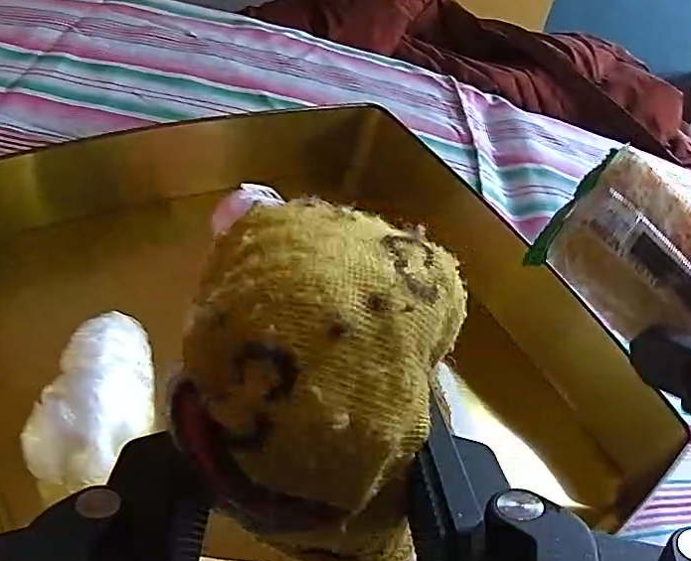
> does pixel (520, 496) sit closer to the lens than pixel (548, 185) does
yes
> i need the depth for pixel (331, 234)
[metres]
0.093m
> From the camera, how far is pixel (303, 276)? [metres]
0.083m
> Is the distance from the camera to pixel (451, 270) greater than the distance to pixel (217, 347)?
yes
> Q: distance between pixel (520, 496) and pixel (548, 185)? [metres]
0.431m
